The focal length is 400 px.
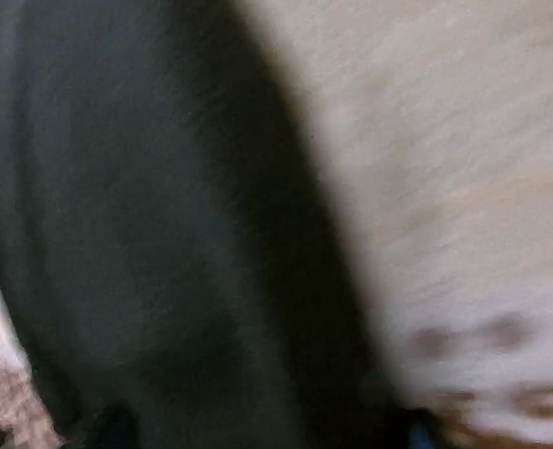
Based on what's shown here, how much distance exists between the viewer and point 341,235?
10.6 centimetres

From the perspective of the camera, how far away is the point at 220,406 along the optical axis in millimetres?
141

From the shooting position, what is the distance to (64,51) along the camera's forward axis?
0.483 ft

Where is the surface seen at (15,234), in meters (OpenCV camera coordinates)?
(-0.164, -0.001, 0.218)

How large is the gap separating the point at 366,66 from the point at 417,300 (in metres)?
0.059

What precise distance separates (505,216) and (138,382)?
0.168 m

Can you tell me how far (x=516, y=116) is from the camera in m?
0.072

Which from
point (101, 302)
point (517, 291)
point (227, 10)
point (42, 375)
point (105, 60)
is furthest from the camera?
point (42, 375)

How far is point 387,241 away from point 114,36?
11.6 centimetres

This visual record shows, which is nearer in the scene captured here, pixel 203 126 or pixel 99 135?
pixel 203 126

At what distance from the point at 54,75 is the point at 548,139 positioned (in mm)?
185

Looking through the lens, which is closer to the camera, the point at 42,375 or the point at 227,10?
the point at 227,10

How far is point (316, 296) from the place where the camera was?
112 millimetres

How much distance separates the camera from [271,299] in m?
0.114

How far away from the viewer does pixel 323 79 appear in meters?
0.096

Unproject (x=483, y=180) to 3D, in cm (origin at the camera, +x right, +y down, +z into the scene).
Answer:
(4.5, -1.1, 8.0)

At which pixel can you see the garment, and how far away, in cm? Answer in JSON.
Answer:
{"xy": [139, 187], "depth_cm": 13.7}

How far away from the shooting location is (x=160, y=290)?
0.473ft
